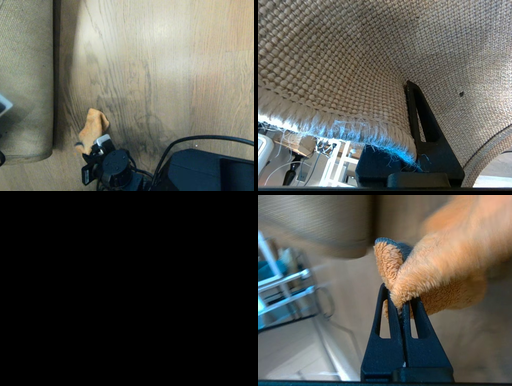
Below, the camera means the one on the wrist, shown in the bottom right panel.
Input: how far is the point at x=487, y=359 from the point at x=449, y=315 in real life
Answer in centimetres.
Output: Approx. 7.4 cm
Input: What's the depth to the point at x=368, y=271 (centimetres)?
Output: Approx. 42.7 cm
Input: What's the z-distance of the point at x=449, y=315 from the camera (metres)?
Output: Approx. 0.254 m
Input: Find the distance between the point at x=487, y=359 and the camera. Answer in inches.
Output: Approx. 8.9 in
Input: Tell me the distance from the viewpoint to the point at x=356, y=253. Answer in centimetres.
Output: Approx. 27.0 cm
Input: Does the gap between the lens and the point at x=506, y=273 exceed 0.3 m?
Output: Nope
